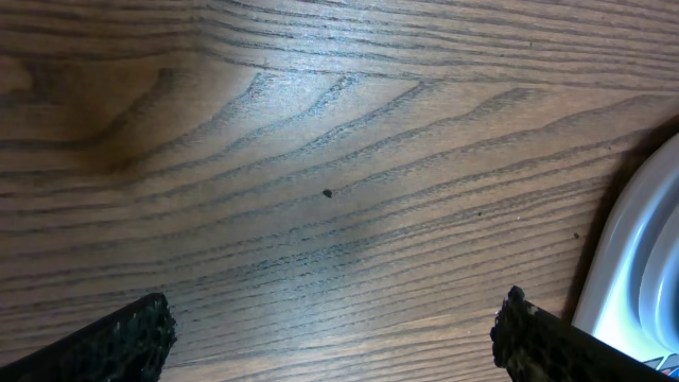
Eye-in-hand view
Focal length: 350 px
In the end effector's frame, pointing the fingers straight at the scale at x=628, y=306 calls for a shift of 16.5 cm to the right and 7.2 cm down.
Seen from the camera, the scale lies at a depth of 19.5 cm.
